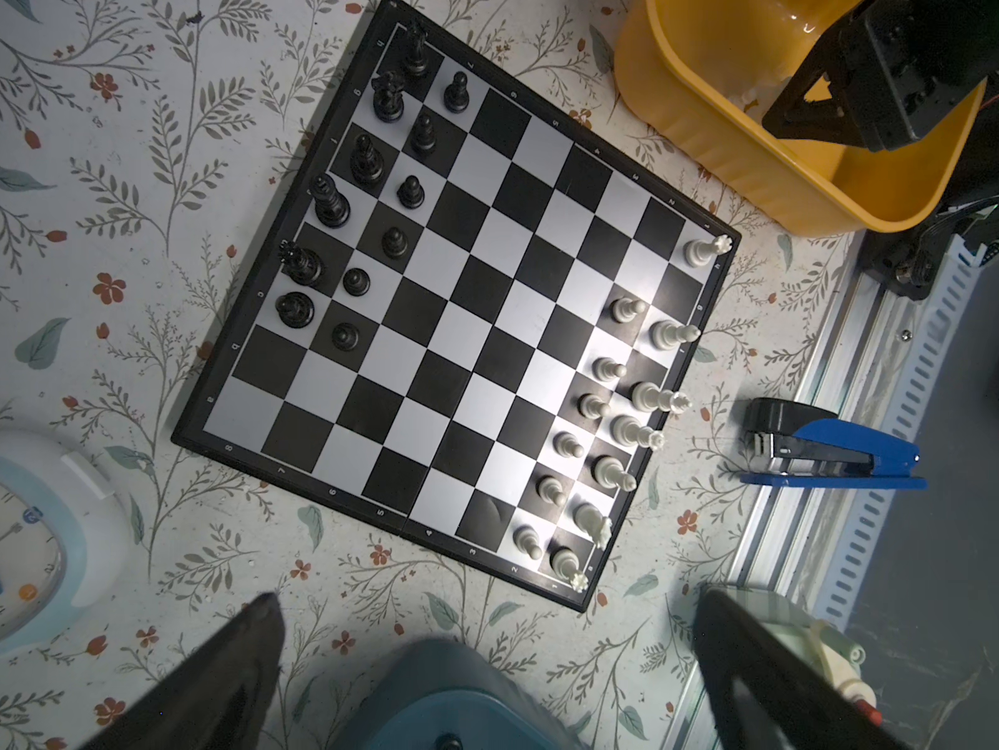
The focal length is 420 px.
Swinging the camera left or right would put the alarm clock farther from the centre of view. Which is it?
right
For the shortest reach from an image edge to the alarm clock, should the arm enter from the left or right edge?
left
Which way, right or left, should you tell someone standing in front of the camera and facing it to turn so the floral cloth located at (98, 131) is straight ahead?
right
